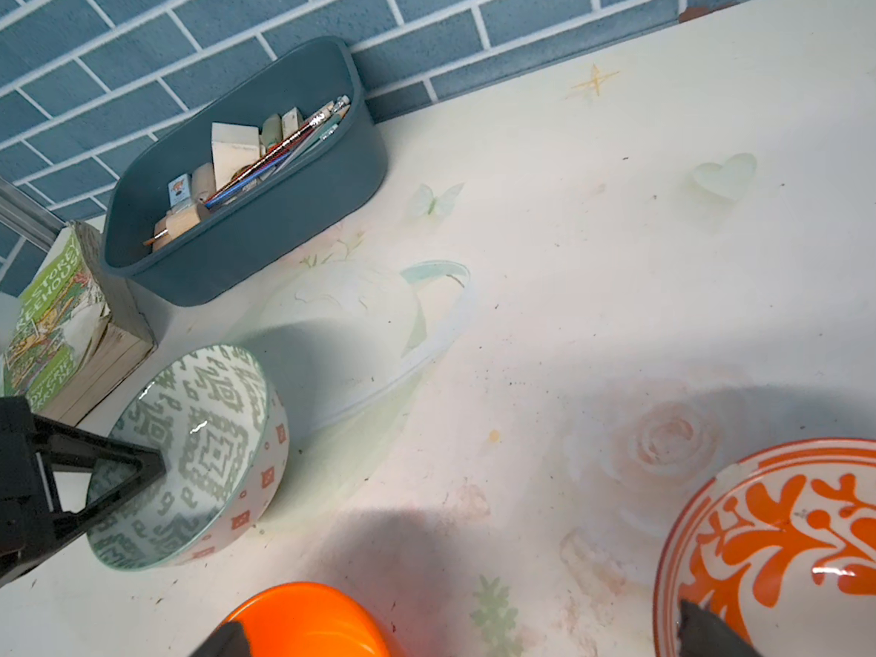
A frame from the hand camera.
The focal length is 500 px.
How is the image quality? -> Fairly clear, slightly soft, with soft shadows
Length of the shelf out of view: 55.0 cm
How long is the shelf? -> 55.0 cm
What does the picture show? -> A robot gripper holding a patterned bowl over a pale decorated surface, with other bowls, a book and a bin of stationery nearby.
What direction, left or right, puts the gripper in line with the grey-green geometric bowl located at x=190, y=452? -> left
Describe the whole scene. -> A dark gripper holds the rim of a patterned bowl that is tipped over a pale surface with faded painted designs. An orange bowl and an orange-and-white patterned bowl sit along the bottom edge. Behind them are a worn book and a dark teal bin of pencils and small blocks, against a blue brick-patterned wall.
